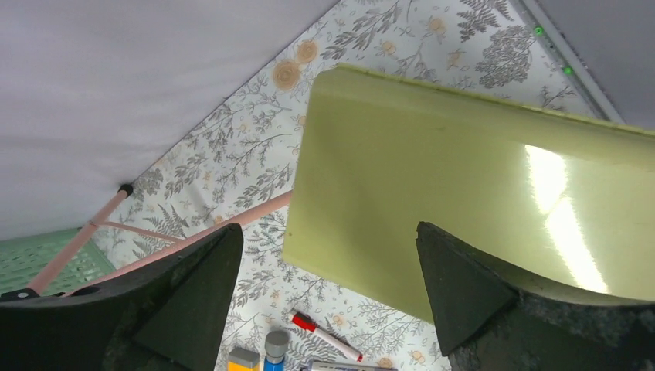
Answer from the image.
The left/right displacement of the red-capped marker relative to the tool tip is 4 cm left.
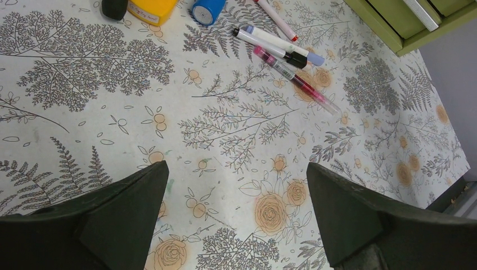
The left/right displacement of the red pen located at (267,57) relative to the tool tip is 4 cm right.
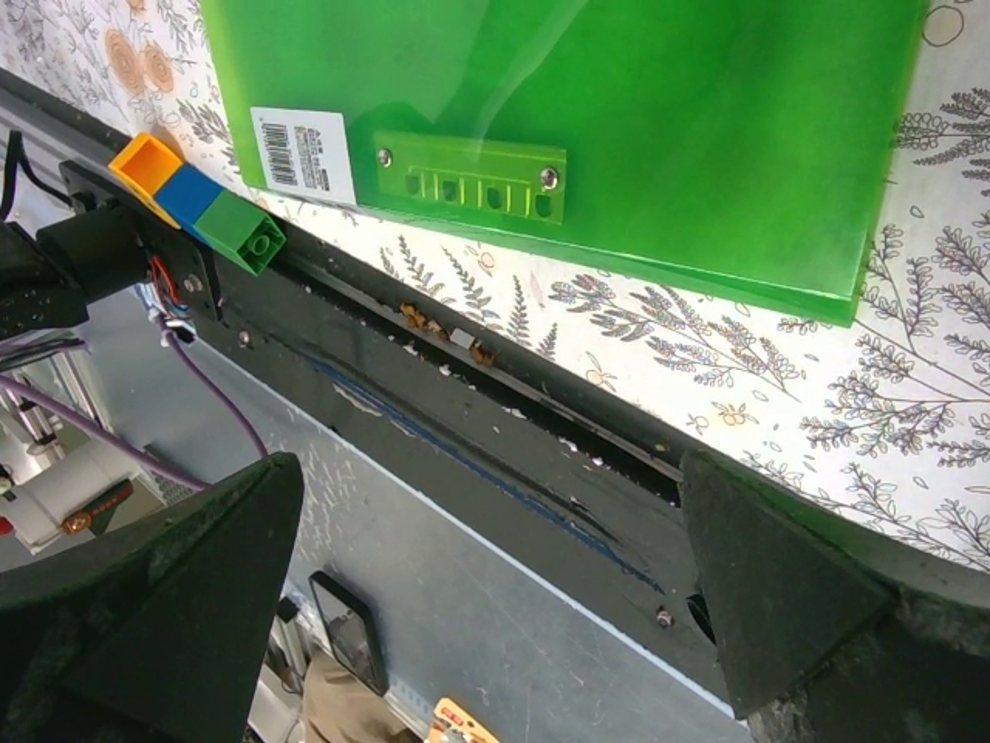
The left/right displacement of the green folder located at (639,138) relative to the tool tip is 5 cm right.
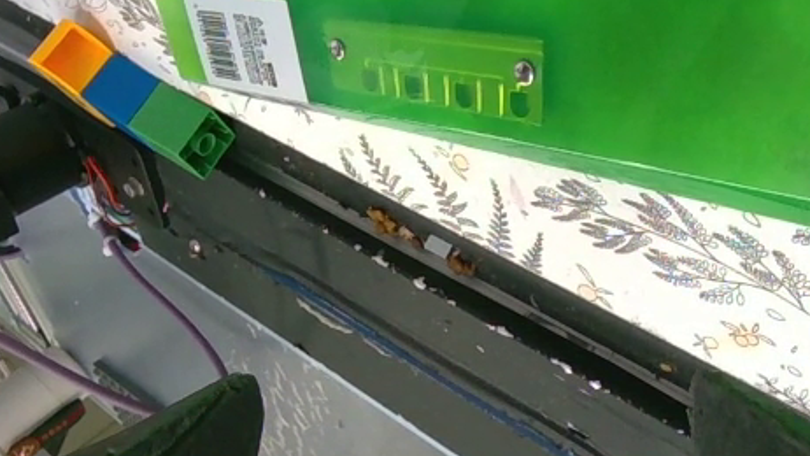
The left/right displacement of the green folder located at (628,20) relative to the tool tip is 5 cm right.
